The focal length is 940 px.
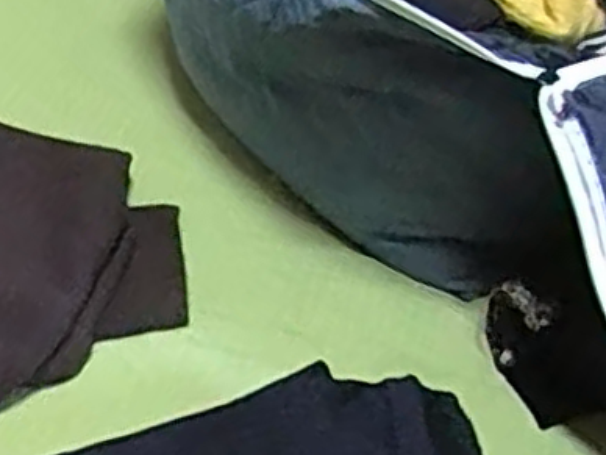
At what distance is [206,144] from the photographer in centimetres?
78.7

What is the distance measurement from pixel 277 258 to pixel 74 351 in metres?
0.160

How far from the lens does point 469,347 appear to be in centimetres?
65.3

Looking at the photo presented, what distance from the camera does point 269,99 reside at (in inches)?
26.77

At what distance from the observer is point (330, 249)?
716 mm

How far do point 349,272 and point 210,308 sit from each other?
106 millimetres

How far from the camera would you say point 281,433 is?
515 millimetres

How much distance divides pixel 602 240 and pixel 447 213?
155mm

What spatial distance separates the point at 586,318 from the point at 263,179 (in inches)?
11.64

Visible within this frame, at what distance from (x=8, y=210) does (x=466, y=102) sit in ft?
1.088

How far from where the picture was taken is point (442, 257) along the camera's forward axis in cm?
70.0

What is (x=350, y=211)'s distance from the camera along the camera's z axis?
71.2cm

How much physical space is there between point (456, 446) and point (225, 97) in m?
0.339

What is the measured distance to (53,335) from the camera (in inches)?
24.31

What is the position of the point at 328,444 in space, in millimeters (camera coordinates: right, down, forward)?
(13, 115, 511)

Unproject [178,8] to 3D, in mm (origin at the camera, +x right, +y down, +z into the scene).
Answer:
(-100, -175, 737)

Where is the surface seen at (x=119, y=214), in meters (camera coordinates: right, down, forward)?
(-0.137, -0.010, 0.699)

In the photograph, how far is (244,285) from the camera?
68.2 centimetres
